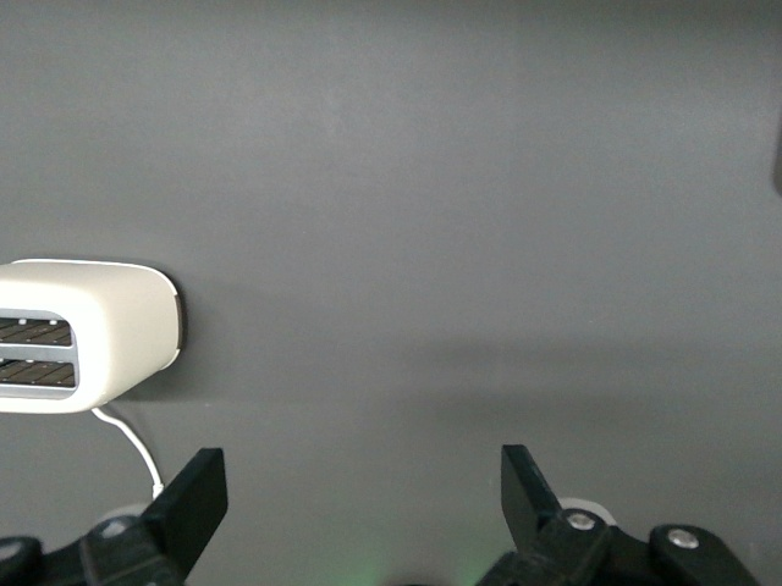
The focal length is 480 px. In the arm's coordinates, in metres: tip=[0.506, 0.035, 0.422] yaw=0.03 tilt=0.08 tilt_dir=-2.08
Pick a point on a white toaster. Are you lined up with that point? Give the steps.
White toaster: pixel (80, 330)
Spot straight below the gripper: (401, 294)
Gap right in the picture ~ -0.292 m
Gap up in the picture ~ -0.005 m
Picture right, in the arm's axes = (cos(yaw), sin(yaw)) = (cos(0.03), sin(0.03)) = (1.000, 0.030)
Picture up, in the arm's axes = (-sin(yaw), cos(yaw)) = (-0.030, 1.000)
Move = gap right * picture right + gap up * picture up = -0.292 * (1.000, 0.030) + (-0.005) * (-0.030, 1.000) = (-0.292, -0.014) m
Goal = tip + move = (0.506, 0.035) + (-0.292, -0.014) = (0.214, 0.021) m
Length of the move = sqrt((-0.292)**2 + (-0.014)**2) = 0.292 m
Lined up (within 0.02 m)? 0.292 >= 0.02, so no
